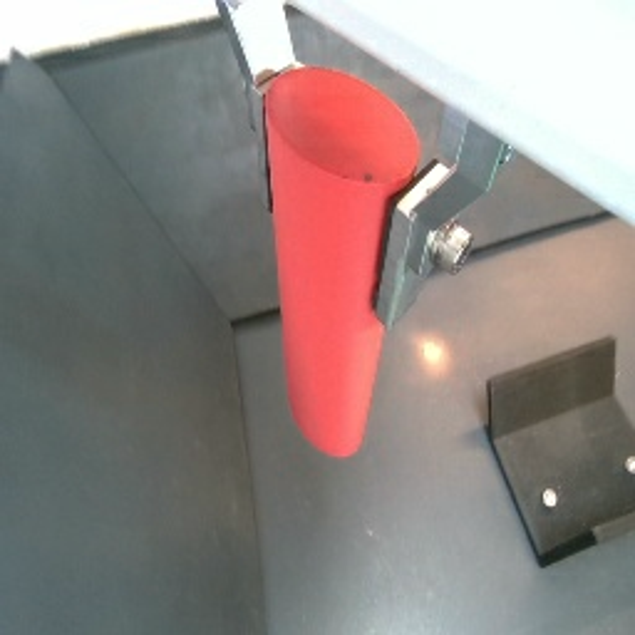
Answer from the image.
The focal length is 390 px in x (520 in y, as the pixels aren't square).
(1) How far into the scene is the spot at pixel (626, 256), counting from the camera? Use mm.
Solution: approximately 415 mm
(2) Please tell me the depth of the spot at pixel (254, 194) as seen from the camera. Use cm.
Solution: approximately 37.4 cm
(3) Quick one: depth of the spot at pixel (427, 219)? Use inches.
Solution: approximately 4.3 in
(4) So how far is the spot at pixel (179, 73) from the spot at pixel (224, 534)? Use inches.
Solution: approximately 11.8 in
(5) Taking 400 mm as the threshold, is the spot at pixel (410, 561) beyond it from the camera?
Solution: no
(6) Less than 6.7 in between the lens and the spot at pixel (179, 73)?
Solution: no
